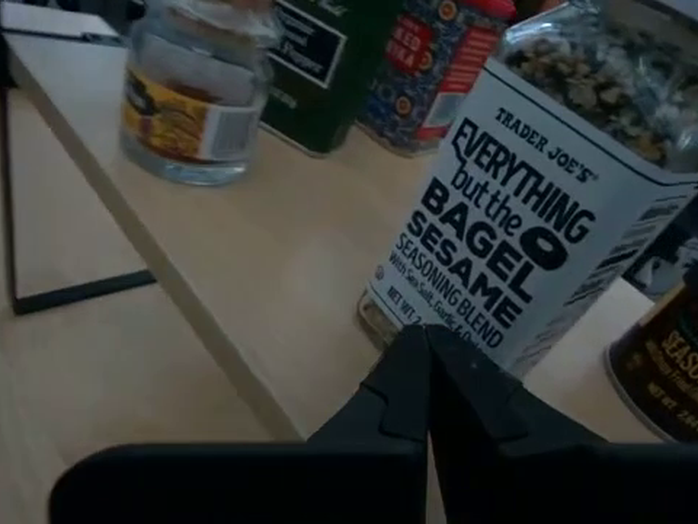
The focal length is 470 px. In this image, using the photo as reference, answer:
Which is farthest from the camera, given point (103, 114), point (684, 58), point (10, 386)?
point (10, 386)

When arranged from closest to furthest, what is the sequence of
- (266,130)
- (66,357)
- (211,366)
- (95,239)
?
(266,130) < (66,357) < (211,366) < (95,239)

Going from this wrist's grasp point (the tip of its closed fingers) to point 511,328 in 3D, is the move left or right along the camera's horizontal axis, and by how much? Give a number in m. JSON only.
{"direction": "right", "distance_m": 0.019}

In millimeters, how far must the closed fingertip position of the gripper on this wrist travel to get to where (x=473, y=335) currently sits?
13

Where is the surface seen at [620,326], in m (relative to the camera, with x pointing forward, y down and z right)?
(0.190, 0.027, 0.114)

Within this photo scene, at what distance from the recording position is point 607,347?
17.2 centimetres

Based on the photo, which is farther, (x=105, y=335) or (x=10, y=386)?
(x=105, y=335)

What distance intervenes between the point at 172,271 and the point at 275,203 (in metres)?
0.050

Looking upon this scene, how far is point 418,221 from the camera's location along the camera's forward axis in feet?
0.389

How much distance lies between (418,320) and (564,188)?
0.050m

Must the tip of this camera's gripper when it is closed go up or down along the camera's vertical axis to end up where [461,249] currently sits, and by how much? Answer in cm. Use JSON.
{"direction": "up", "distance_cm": 2.2}

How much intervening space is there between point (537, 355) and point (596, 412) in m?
0.044

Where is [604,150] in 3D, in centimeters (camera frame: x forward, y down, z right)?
(8.5, -2.1, 4.8)

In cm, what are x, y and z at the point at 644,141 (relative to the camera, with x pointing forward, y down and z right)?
(8.1, -2.2, 5.4)

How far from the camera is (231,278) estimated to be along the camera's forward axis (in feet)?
0.441

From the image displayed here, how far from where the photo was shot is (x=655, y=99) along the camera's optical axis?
0.079m

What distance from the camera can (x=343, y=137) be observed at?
21.4 cm

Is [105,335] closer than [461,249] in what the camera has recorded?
No

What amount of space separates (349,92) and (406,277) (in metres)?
0.099

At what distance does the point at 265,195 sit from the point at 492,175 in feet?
0.302

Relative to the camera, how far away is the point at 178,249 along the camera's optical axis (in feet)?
0.444

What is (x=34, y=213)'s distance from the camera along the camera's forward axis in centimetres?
32.3

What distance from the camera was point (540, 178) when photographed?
0.094m

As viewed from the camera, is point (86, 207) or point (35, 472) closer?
point (35, 472)

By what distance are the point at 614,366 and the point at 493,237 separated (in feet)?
0.301

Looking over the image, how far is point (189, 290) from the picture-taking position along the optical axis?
12.6cm

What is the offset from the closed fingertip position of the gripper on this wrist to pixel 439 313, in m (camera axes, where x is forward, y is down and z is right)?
(0.009, -0.006, 0.005)
